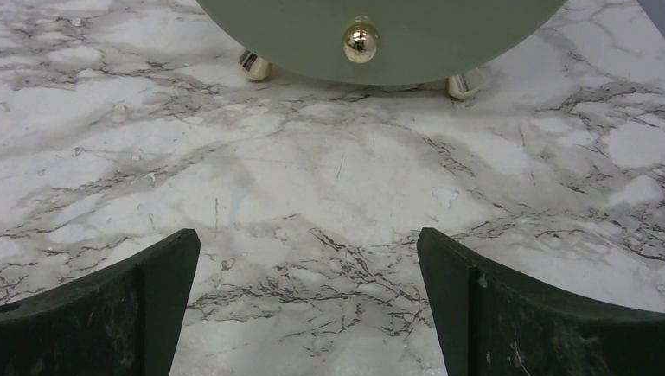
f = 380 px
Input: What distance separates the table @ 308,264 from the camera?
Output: The table @ 308,264 sits about 21.0 centimetres away.
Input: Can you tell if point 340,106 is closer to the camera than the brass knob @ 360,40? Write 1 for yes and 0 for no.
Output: 0
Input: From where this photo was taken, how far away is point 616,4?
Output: It's 35.3 centimetres away.
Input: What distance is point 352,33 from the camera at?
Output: Somewhere near 21.9 centimetres.
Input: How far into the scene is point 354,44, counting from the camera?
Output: About 22.0 centimetres.
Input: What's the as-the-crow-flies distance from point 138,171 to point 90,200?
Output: That's roughly 3.3 centimetres.
